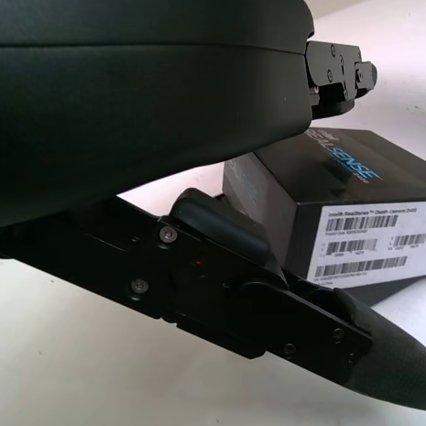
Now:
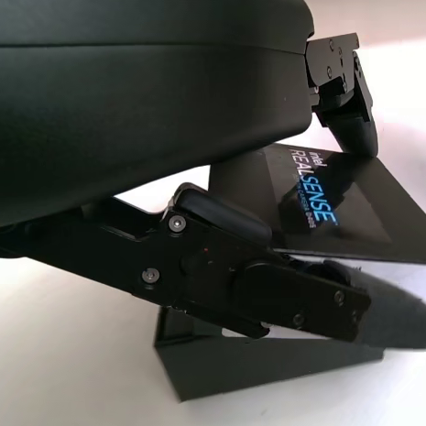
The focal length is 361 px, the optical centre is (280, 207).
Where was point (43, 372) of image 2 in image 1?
[133, 368]
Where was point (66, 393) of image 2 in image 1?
[164, 378]
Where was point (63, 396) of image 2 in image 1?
[163, 380]
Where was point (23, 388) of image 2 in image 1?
[121, 387]
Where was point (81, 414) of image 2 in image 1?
[188, 389]
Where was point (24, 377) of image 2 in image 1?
[117, 378]
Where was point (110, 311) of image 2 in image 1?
hidden
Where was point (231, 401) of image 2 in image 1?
hidden
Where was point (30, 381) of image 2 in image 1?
[125, 379]
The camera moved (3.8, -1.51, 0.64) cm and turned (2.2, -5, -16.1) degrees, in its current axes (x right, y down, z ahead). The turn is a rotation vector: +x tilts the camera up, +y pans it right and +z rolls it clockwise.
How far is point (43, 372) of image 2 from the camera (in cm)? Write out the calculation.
Match in image 1: (133, 368)
Lens distortion: small
With the camera's turn undone = (133, 368) rotated by (-2.2, 5, 16.1) degrees = (127, 336)
Disparity in x = 127 − 43 = 84 px
Pixels from centre = 127 − 280 = -153 px
Depth = (focal length × move right − pixels from centre × move ahead) ÷ disparity = (361 × 3.8 − (-153) × 0.64) ÷ 84 = (1371.8 − (-97.92)) ÷ 84 = 1469.72 ÷ 84 = 17.5 cm
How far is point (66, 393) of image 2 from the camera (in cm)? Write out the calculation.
Match in image 1: (164, 378)
Lens distortion: small
With the camera's turn undone = (164, 378) rotated by (-2.2, 5, 16.1) degrees = (152, 355)
Disparity in x = 152 − 66 = 86 px
Pixels from centre = 152 − 280 = -128 px
Depth = (focal length × move right − pixels from centre × move ahead) ÷ disparity = (361 × 3.8 − (-128) × 0.64) ÷ 86 = (1371.8 − (-81.92)) ÷ 86 = 1453.72 ÷ 86 = 16.9 cm
